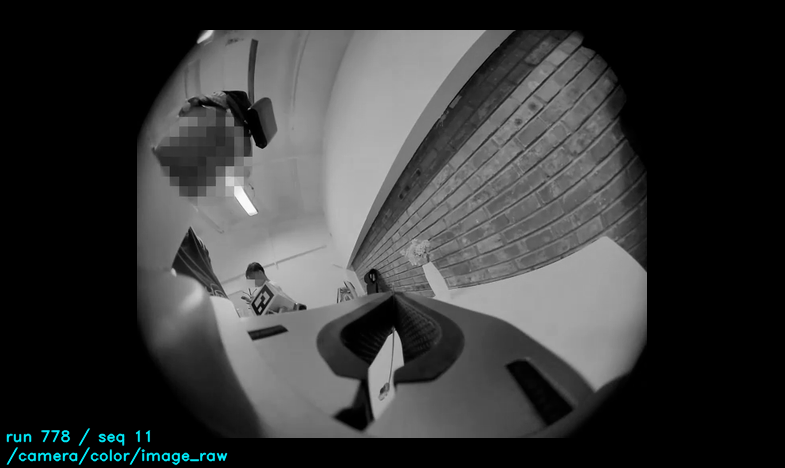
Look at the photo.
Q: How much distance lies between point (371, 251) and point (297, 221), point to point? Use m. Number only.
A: 2.6
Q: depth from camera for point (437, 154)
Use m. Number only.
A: 0.5
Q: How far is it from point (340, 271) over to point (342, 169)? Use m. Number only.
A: 2.3
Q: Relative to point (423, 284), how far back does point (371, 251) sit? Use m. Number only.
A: 0.6
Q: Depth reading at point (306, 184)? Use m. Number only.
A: 2.1
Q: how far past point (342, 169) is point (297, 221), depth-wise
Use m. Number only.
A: 1.6
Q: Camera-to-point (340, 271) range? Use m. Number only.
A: 2.6
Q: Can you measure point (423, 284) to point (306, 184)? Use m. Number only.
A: 2.8
